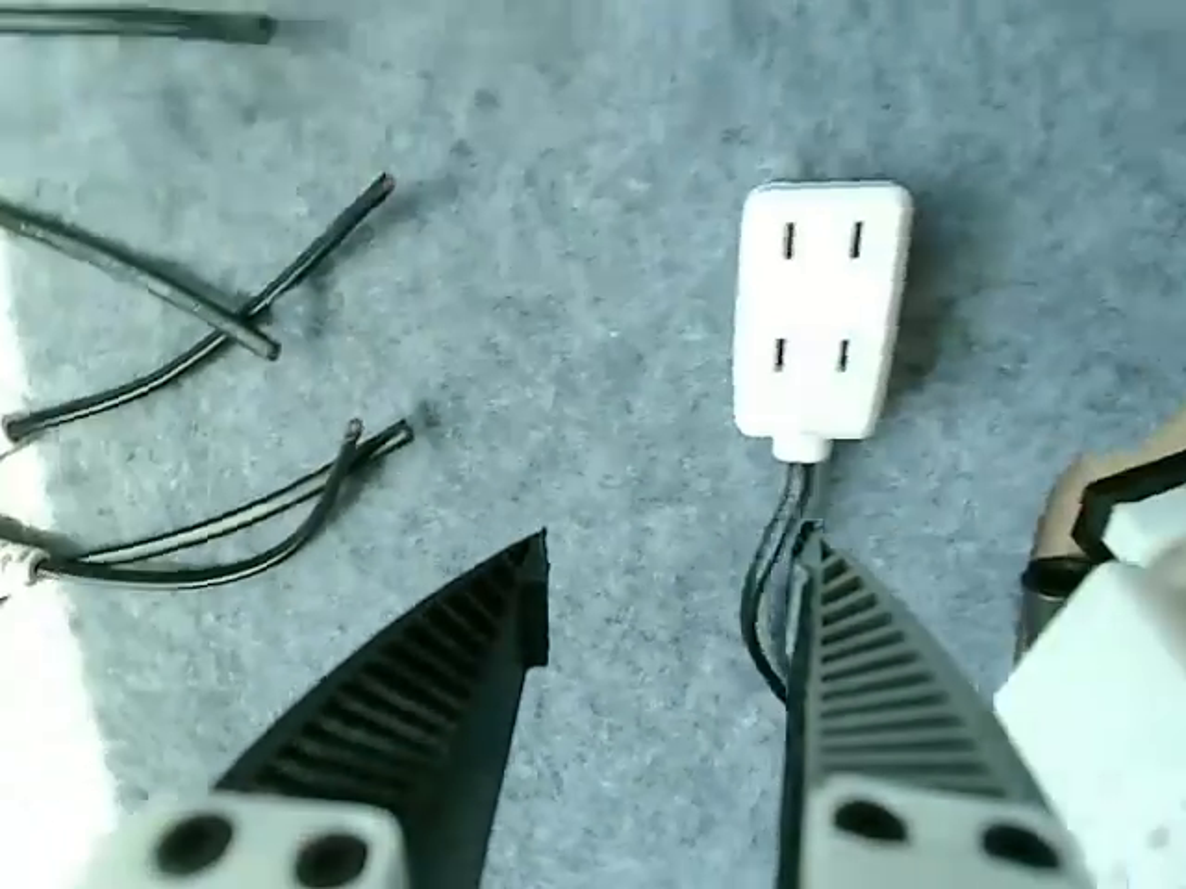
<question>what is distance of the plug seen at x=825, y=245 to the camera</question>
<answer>I'd say 0.152 m.</answer>
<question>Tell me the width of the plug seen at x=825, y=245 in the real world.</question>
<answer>It's about 0.029 m across.</answer>
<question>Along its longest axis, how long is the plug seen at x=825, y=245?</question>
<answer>It's about 0.054 m long.</answer>
